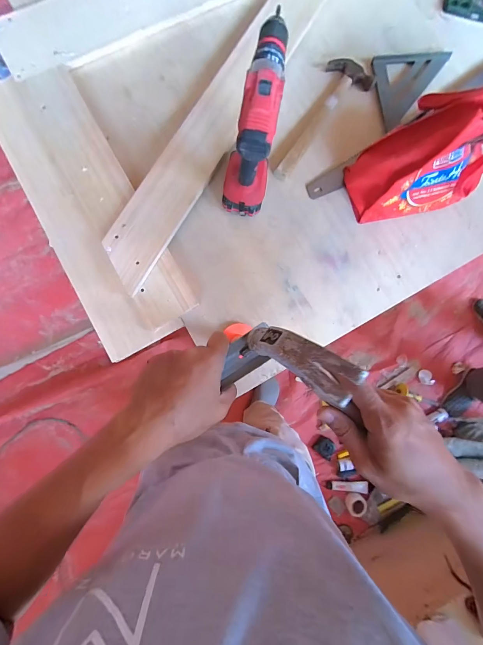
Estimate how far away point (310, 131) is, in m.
0.599
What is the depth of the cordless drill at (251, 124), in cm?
49.8
